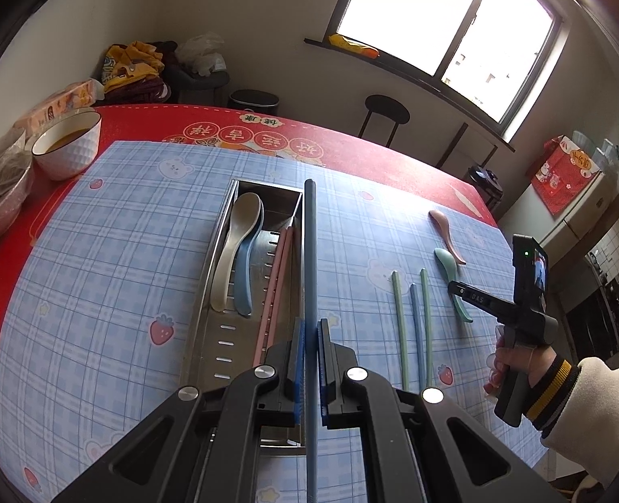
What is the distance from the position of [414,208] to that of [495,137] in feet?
4.765

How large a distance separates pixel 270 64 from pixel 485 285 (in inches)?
48.41

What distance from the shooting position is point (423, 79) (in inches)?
42.09

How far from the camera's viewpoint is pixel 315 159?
45.1 cm

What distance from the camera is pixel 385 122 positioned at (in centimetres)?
116.9

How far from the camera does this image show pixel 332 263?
0.300 m

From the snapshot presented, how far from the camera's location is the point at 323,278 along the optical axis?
0.283m

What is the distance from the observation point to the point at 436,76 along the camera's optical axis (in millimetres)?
1054

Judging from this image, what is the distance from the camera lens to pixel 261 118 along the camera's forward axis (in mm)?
515

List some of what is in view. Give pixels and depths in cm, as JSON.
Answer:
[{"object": "cream spoon", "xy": [235, 239], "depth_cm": 25.4}, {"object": "steel tray", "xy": [227, 211], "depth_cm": 25.2}, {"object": "long blue chopstick", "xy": [310, 251], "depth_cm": 12.4}]

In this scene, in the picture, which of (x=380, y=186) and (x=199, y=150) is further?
(x=380, y=186)

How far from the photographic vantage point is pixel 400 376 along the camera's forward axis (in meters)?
0.230

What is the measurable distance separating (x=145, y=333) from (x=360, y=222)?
1.033ft

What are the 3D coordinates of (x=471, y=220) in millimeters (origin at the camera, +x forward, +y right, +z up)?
(523, 405, 82)

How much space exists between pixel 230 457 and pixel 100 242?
298 mm

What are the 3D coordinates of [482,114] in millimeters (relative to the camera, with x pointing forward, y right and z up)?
(1182, 1169, 947)

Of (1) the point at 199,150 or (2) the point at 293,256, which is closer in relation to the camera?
(2) the point at 293,256
